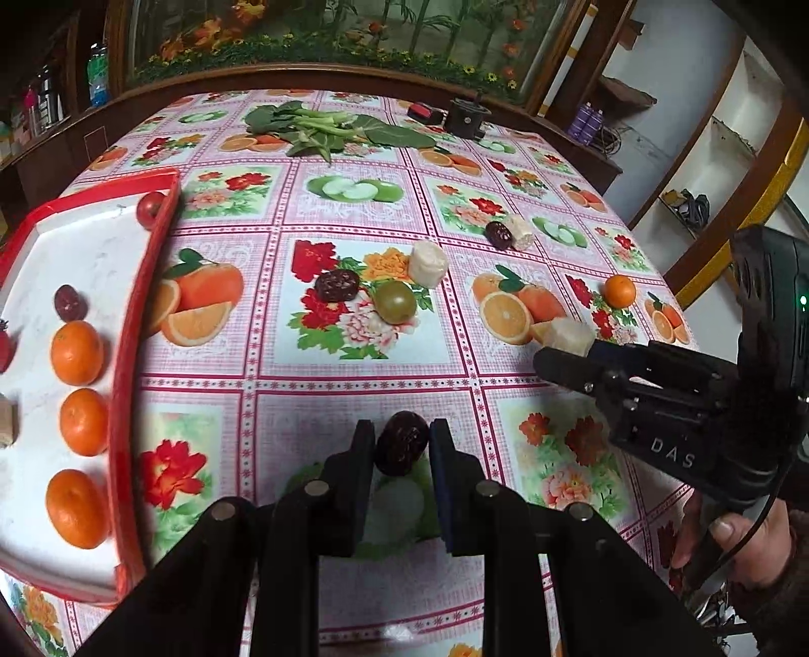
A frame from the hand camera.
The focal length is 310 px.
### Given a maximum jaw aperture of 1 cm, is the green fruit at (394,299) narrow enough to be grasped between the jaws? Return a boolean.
false

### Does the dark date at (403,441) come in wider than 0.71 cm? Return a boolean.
true

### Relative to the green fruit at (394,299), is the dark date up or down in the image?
down

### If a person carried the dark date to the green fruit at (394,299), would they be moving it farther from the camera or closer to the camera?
farther

